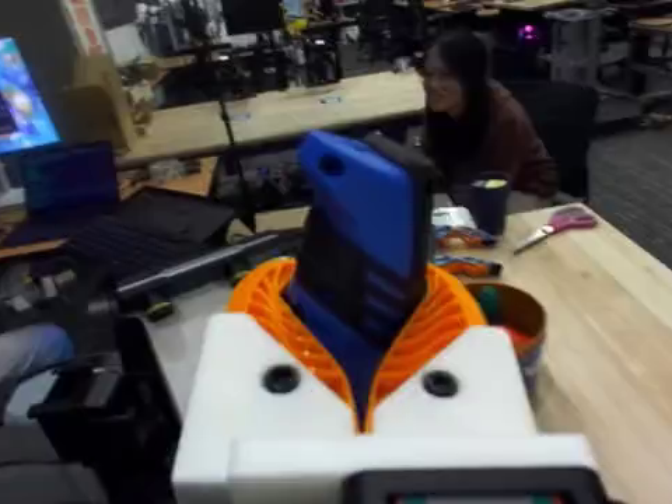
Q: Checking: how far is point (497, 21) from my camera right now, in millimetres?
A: 4933mm
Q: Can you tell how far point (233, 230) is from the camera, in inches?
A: 51.3in
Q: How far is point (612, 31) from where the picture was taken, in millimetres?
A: 4151mm
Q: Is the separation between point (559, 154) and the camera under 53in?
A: No
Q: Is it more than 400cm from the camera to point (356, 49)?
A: Yes
